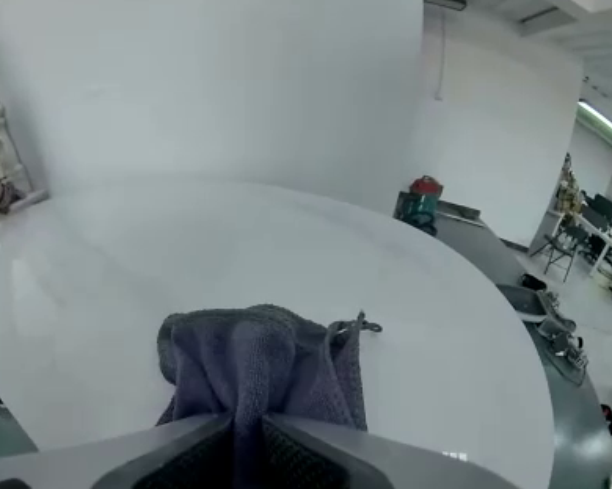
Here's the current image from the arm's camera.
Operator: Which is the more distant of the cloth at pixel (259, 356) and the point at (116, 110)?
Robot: The point at (116, 110)
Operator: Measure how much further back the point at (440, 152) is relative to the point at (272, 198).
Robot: ~2.488 meters
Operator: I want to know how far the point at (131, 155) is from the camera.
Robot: ~0.554 meters
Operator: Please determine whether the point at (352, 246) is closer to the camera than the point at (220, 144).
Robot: Yep
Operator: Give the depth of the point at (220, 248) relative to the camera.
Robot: ~0.258 meters
